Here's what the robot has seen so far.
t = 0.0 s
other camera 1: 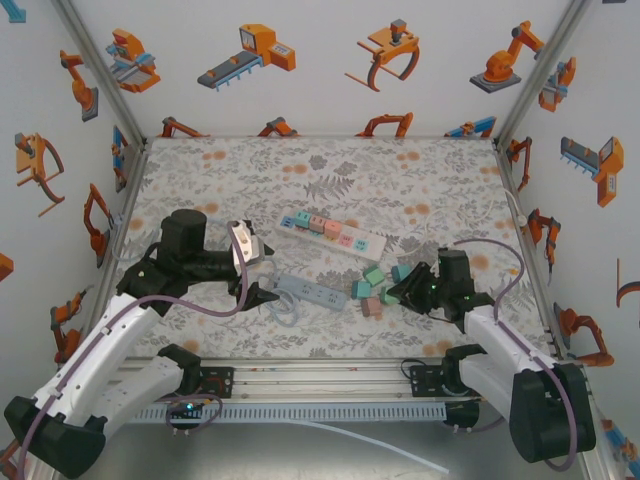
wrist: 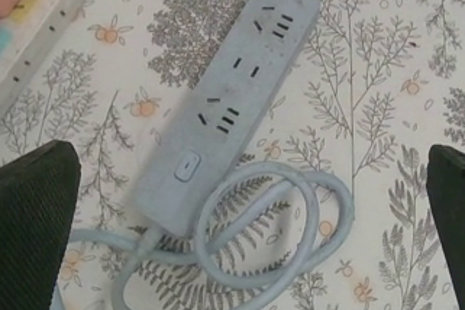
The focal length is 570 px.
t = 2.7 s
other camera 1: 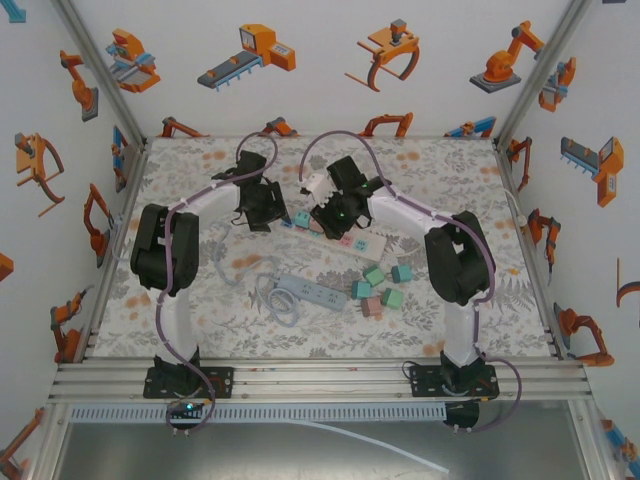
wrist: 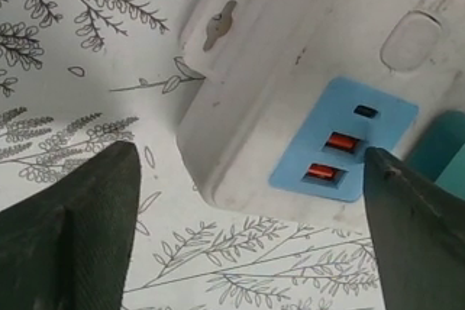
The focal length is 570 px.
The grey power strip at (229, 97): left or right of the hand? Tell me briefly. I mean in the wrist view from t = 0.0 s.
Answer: Looks like left.
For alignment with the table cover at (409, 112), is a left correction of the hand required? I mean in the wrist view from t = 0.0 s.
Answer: no
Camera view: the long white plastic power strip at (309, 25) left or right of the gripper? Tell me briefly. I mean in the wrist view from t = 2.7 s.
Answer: Right, judging by the image.
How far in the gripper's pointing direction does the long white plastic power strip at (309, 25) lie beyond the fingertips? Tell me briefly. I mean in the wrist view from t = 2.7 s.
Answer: 0.008 m more.
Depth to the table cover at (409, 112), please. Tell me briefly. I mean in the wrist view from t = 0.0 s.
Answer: About 0.367 m from the camera.
